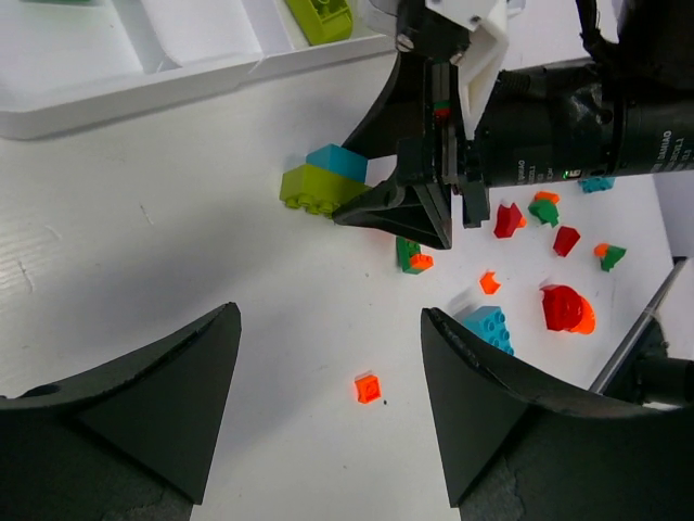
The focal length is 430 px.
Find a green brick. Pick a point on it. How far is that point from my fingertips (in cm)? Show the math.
Where the fingertips would meet: at (328, 313), depth: about 14.9 cm
Green brick: at (315, 189), depth: about 26.9 cm
Ahead = object depth - fingertip depth = 26.9 - 14.9 = 12.0 cm
Right of the fingertips: about -1.3 cm
Down from the fingertips: about -6.4 cm
Total distance = sqrt(ahead^2 + right^2 + down^2) = sqrt(12.0^2 + (-1.3)^2 + (-6.4)^2) = 13.7 cm
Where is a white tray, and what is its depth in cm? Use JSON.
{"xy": [92, 62], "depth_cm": 22.5}
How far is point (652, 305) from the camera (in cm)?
64.8
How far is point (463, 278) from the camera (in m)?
0.395
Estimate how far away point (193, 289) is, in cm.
25.3
